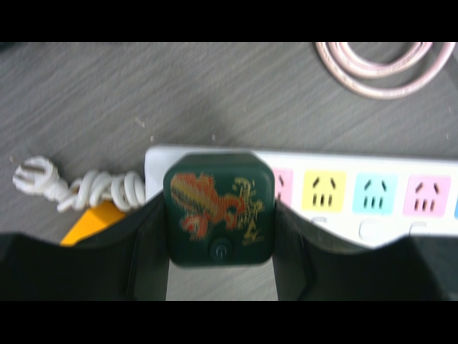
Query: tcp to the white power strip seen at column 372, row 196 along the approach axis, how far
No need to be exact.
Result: 2 cm
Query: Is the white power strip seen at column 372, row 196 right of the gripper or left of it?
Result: Right
